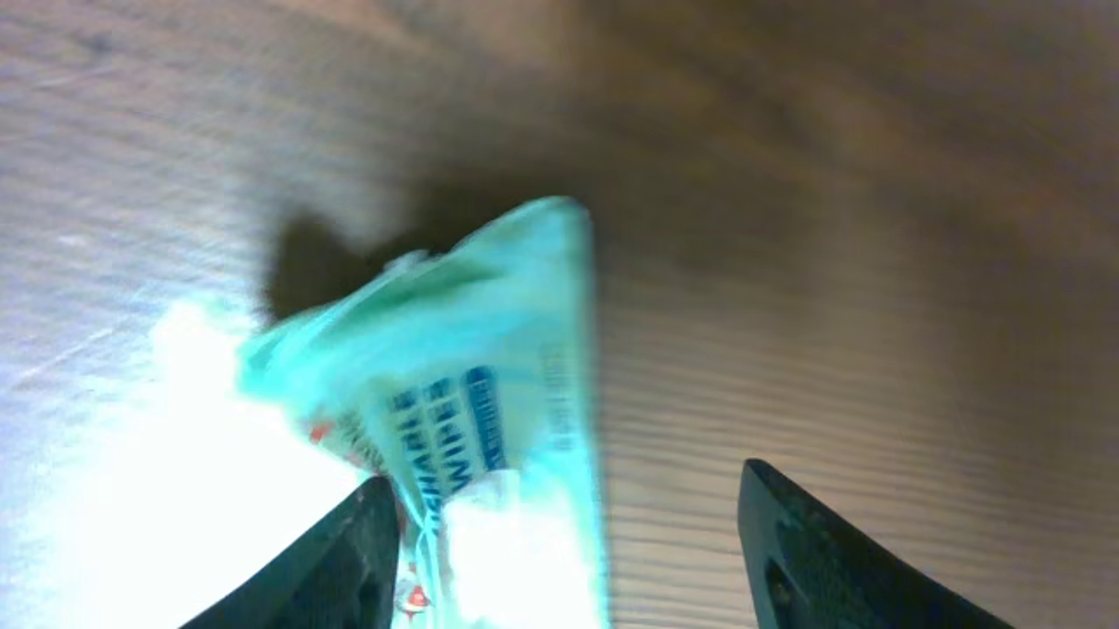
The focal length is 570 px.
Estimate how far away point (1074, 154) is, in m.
0.146
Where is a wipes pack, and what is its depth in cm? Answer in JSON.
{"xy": [425, 376], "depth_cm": 9.8}
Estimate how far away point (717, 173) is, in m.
0.129
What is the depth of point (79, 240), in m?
0.107
